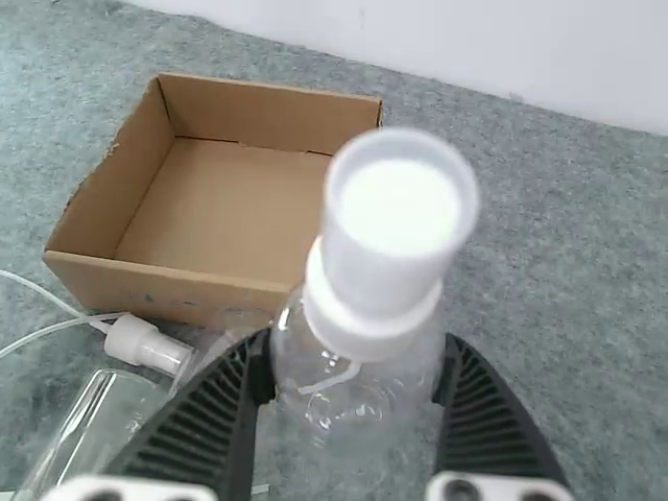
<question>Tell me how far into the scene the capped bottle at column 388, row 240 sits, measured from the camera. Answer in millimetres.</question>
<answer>62 mm.</answer>
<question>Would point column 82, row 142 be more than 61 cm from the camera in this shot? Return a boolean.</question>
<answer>False</answer>
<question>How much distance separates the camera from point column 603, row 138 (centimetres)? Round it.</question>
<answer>34 cm.</answer>
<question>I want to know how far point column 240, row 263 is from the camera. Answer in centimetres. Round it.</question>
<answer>28 cm.</answer>
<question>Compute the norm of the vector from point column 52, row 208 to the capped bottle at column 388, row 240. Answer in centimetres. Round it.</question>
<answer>31 cm.</answer>
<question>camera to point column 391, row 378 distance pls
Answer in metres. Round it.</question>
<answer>0.11 m.</answer>
